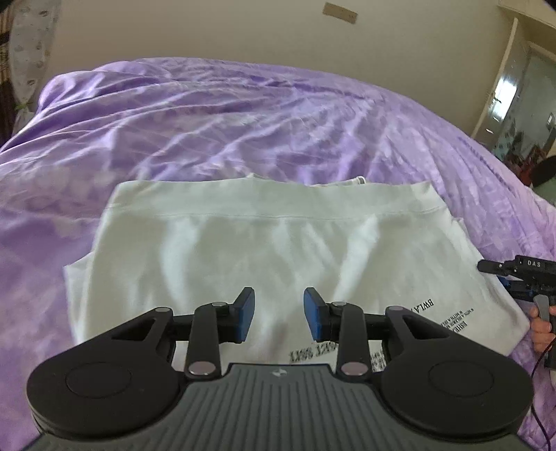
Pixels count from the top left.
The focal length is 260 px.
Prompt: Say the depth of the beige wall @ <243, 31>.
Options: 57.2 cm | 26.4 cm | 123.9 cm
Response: 123.9 cm

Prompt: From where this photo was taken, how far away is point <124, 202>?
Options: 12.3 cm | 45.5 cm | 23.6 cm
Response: 23.6 cm

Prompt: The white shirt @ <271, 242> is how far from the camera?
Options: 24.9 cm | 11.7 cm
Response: 24.9 cm

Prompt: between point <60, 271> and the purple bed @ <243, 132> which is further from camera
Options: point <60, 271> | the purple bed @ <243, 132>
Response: the purple bed @ <243, 132>

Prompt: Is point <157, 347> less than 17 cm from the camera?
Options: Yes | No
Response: Yes

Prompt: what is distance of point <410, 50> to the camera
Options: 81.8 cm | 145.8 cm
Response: 145.8 cm

